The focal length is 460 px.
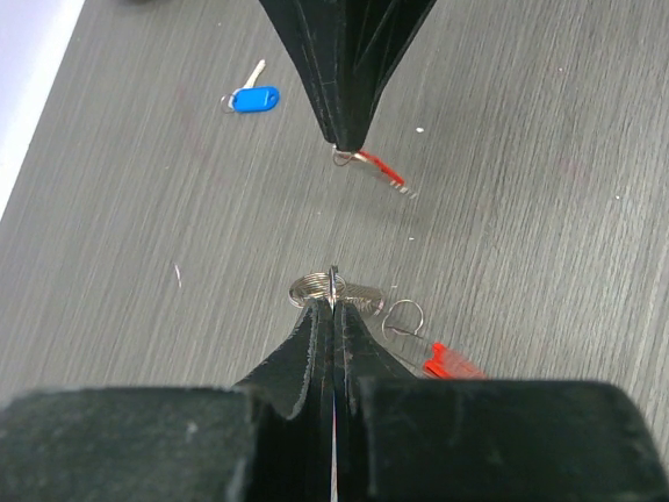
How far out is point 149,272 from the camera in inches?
16.63

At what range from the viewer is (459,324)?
0.28 meters

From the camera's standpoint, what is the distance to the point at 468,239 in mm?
292

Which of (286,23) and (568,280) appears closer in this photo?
(286,23)

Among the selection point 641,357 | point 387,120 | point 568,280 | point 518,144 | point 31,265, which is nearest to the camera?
point 641,357

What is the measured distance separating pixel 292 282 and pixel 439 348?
0.12 metres

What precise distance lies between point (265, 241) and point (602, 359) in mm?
246

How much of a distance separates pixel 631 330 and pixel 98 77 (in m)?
0.58

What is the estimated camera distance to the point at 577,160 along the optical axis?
0.27 m

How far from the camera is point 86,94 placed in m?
0.54

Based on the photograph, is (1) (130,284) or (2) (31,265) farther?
(2) (31,265)

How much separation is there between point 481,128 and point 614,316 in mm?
143

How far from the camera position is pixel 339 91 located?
0.547ft

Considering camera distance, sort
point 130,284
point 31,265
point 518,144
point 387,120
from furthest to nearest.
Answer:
point 31,265 → point 130,284 → point 387,120 → point 518,144

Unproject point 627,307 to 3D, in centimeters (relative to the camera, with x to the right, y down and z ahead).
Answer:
(16.0, 3.1, 24.3)

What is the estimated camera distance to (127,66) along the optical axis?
513mm

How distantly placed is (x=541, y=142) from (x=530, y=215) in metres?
0.05

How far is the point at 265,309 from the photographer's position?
353 mm

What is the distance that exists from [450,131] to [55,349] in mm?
430

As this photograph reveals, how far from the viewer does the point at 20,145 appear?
22.96 inches

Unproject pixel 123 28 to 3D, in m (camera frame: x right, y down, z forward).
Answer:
(-0.247, -0.260, 0.534)

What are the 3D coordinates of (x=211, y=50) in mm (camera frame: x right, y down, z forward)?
(-121, -198, 452)

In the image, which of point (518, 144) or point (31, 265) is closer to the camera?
point (518, 144)
